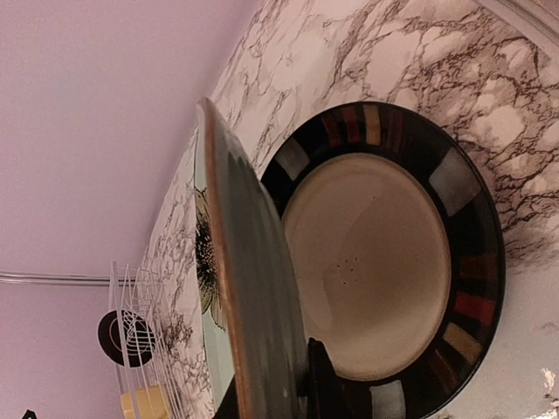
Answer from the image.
How far into the scene is the point at (160, 253), counting from the camera?
A: 114.4 centimetres B: 67.9 centimetres

B

Give me the range from the camera to the point at (293, 139).
A: 23.5 centimetres B: 44.2 centimetres

A

I need to know which of the point at (355, 96) and the point at (173, 65) is farther from the camera.
A: the point at (355, 96) B: the point at (173, 65)

B

Distance of the point at (498, 51) from the lens?
A: 12.3 centimetres B: 6.0 centimetres C: 1.4 centimetres D: 2.9 centimetres

A

Quick one: depth of the point at (183, 326)?
A: 27.3 centimetres B: 51.7 centimetres

B

What's the z-distance of the point at (113, 104) from the camera?
A: 13.8 centimetres B: 30.6 centimetres C: 20.5 centimetres D: 45.6 centimetres

D

Give the 3D distance separating the point at (355, 96) and the point at (113, 104).
A: 42.7 centimetres B: 20.8 centimetres

A

